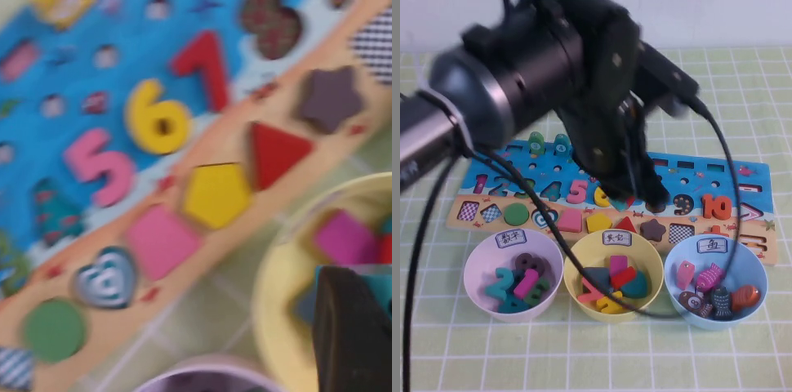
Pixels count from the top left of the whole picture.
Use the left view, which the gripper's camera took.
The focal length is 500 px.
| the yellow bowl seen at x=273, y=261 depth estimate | 0.246 m |
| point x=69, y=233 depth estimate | 0.289 m |
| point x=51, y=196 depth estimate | 0.289 m |
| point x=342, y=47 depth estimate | 0.259 m |
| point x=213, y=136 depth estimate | 0.272 m |
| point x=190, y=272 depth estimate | 0.276 m |
